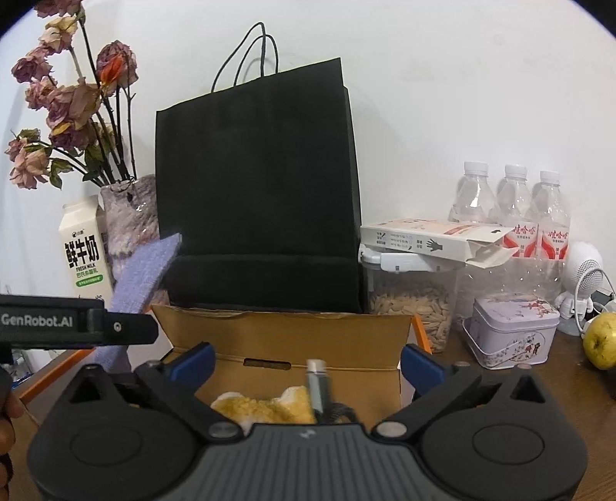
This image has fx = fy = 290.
Measured in 3D, the distance from the spot at pixel (514, 218) to the spot at pixel (114, 84) is 51.9 cm.
The distance from the camera to the spot at pixel (289, 484) is 4.0 cm.
The spot at pixel (246, 439) lies at a distance from the spot at pixel (404, 263) of about 24.5 cm.
Looking through the camera, the spot at pixel (404, 263) is about 26.9 cm away.
The Euclidean distance from the spot at pixel (130, 206) to the spot at pixel (405, 232) measures 34.2 cm.
